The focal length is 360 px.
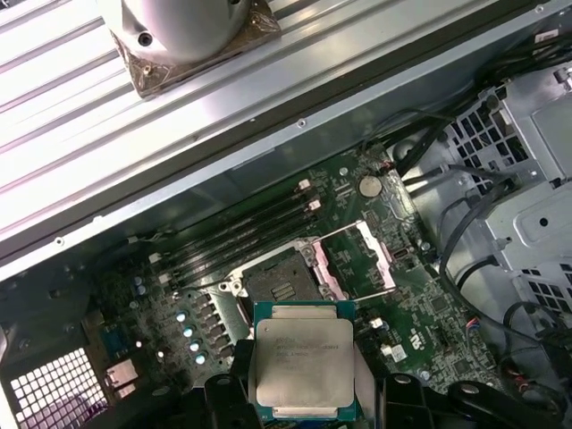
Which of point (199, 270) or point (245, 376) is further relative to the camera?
point (199, 270)

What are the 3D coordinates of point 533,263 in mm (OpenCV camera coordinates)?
(170, 31, 239)

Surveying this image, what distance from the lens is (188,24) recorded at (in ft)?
1.010

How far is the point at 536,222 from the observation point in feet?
0.791

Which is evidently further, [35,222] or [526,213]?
[35,222]

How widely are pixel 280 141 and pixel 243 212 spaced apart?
0.153 meters

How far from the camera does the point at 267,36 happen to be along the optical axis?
354 millimetres

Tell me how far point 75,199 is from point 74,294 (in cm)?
13.2

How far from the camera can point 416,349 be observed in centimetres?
31.6

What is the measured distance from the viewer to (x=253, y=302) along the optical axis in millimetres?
319

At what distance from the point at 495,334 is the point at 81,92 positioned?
18.64 inches

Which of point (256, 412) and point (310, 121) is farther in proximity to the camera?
point (310, 121)

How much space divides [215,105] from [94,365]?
261mm

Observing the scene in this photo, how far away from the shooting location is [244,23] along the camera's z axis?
353mm

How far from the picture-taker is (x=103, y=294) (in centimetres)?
32.6

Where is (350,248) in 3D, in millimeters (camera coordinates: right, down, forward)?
(61, 28, 324)

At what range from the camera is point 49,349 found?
0.250 metres

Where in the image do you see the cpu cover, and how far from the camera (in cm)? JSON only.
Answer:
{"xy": [362, 259], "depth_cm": 32.3}
